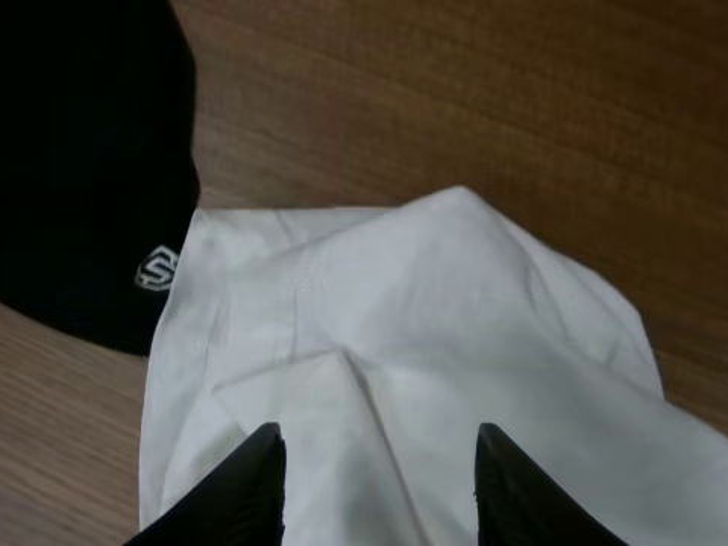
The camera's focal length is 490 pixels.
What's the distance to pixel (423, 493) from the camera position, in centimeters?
The depth is 16.8 cm.
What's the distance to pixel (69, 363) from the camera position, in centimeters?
The depth is 18.2 cm.
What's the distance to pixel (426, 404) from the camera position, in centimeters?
The depth is 17.4 cm.
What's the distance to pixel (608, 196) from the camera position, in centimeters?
The depth is 19.6 cm.
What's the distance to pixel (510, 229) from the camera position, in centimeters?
The depth is 18.6 cm.
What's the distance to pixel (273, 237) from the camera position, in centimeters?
The depth is 18.7 cm.
